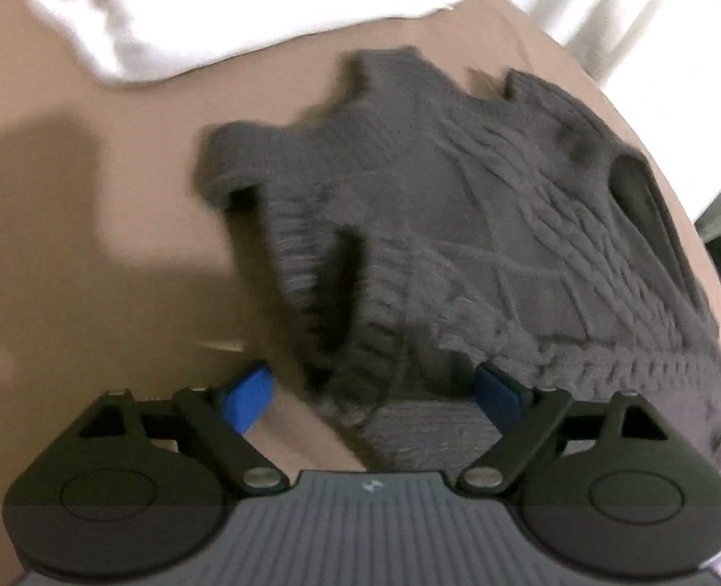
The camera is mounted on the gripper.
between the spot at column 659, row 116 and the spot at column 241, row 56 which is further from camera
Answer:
The spot at column 659, row 116
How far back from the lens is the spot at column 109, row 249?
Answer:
12.7 centimeters
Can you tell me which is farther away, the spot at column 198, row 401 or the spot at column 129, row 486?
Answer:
The spot at column 198, row 401
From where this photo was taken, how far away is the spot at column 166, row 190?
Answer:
14.7 centimeters
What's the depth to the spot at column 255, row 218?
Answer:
16.0 centimeters
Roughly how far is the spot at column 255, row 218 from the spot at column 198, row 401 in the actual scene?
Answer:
9.5 centimeters
